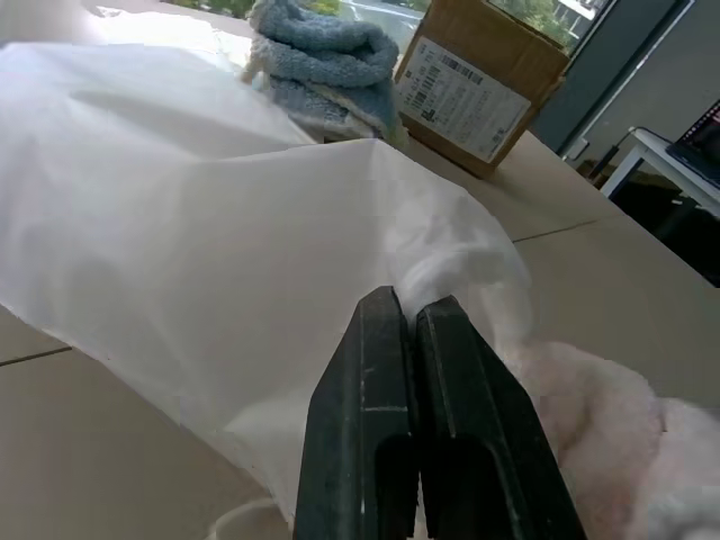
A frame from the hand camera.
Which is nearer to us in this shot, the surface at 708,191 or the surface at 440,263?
The surface at 440,263.

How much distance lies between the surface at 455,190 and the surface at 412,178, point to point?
1.4 centimeters.

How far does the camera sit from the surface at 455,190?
11.3 centimeters.

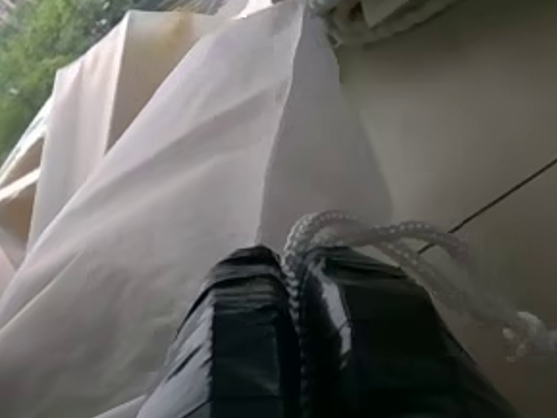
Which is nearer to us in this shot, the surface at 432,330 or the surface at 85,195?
The surface at 432,330.

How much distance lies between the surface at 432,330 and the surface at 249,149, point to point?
9.0 centimeters.

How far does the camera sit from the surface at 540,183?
19.7 centimeters.

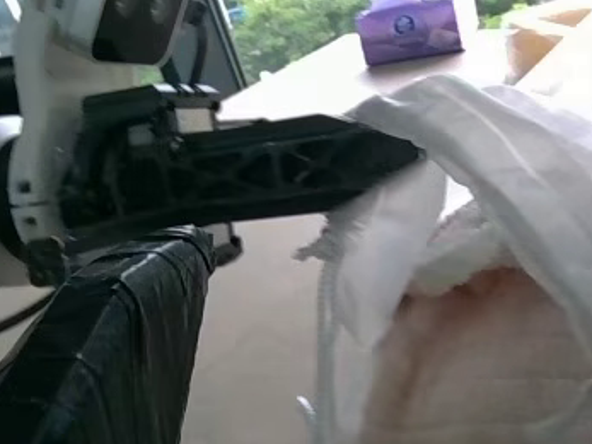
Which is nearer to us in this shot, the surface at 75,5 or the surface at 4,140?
The surface at 75,5.

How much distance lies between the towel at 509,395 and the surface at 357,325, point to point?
6.1 centimeters.

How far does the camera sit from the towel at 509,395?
20.9 centimeters.

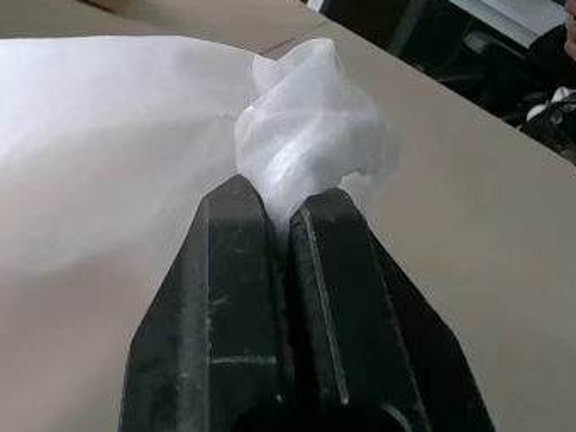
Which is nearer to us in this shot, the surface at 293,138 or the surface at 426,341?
The surface at 426,341.

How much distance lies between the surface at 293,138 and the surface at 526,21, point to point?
124.4 centimeters.

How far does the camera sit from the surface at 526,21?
121.2 centimeters.

